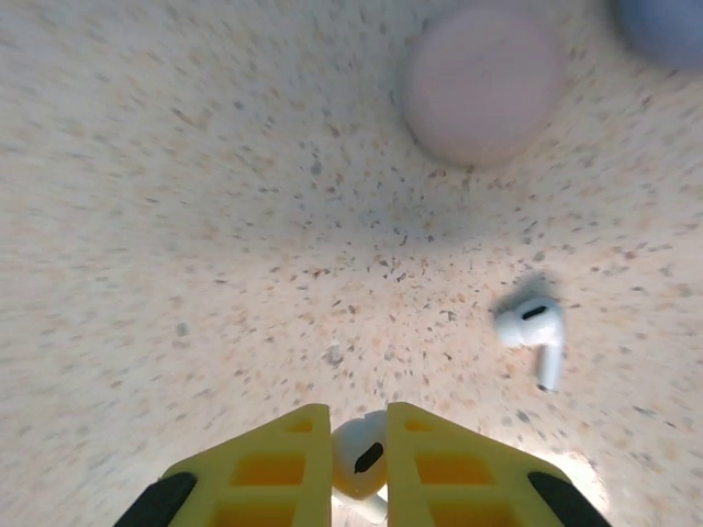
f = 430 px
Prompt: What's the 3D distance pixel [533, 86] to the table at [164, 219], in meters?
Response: 0.142

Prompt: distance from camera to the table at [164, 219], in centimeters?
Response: 17.3

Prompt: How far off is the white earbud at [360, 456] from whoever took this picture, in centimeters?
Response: 9.0

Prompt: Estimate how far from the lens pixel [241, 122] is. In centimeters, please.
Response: 16.4

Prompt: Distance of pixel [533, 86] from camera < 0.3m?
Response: Yep.

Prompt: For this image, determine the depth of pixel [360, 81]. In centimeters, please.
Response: 15.5

